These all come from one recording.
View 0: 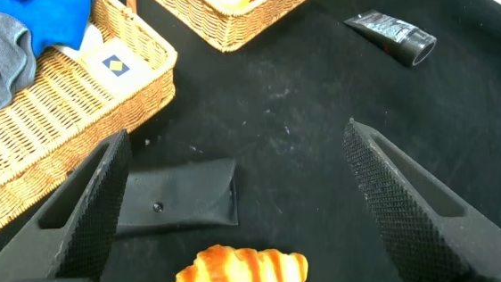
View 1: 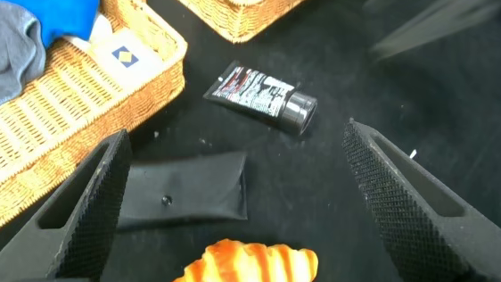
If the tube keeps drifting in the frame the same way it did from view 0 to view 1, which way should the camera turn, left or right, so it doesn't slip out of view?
left
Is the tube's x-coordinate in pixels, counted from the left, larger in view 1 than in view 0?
no
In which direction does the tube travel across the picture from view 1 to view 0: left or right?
right
